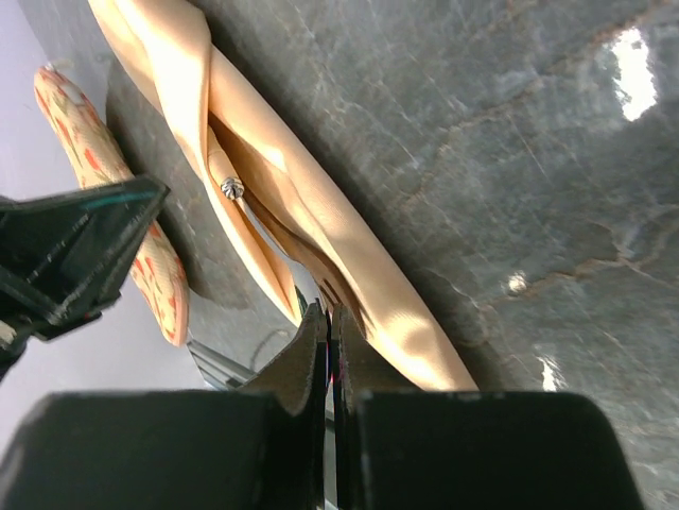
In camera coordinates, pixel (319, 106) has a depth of 16.2 centimetres.
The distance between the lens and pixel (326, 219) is 16.1 centimetres.
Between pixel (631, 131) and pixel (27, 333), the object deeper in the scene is pixel (27, 333).
